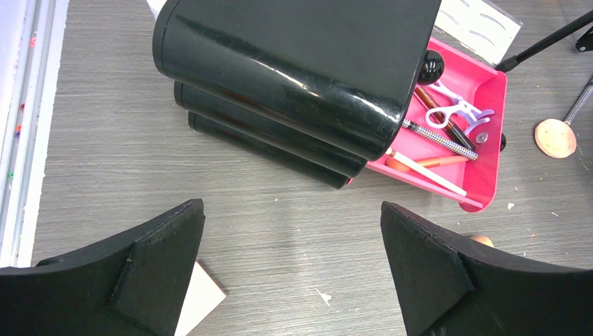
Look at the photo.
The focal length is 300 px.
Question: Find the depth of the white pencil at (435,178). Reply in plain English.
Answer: Maybe 33 centimeters.

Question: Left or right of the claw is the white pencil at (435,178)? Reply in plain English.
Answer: From what I can see, right.

